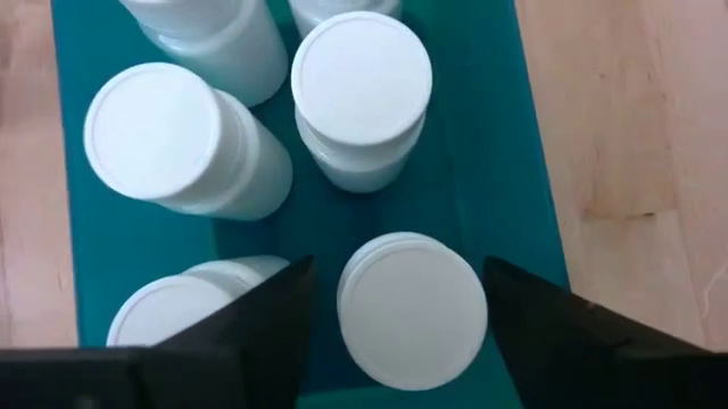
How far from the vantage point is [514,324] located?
8.5cm

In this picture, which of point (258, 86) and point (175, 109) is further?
point (258, 86)

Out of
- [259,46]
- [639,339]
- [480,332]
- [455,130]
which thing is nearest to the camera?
[639,339]

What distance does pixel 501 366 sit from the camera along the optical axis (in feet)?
0.44

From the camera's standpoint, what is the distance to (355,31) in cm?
9.3

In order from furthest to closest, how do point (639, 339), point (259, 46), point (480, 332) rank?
point (259, 46), point (480, 332), point (639, 339)

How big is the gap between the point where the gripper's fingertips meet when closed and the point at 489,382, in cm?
6.0

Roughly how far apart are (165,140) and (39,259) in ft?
0.39

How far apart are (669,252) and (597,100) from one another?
0.07 m

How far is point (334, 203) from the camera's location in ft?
0.51

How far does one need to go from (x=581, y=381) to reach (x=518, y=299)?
0.02 m

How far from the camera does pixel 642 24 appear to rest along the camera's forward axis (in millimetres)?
167

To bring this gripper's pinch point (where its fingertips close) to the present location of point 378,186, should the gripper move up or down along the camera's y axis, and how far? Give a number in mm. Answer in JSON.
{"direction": "up", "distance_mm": 27}

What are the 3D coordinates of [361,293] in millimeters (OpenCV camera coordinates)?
(-1, 19, 82)

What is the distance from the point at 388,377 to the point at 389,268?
0.02 metres

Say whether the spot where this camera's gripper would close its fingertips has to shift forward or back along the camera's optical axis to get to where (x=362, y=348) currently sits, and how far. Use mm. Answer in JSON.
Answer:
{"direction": "back", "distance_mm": 28}

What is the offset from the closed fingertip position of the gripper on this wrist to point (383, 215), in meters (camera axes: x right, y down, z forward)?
(-0.003, -0.016, 0.044)

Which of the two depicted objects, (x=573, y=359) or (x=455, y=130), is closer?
(x=573, y=359)

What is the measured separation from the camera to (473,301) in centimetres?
8.2

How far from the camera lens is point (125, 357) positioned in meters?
0.04

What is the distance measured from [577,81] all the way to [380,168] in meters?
0.12

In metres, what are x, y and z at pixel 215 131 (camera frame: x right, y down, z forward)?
(-0.038, -0.019, 0.093)

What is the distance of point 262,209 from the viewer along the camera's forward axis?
0.14 metres

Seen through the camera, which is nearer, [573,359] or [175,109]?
[573,359]

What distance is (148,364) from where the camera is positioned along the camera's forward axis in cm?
3.6

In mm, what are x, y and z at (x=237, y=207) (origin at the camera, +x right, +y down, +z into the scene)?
(-42, 0, 119)

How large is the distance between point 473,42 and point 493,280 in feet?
0.32
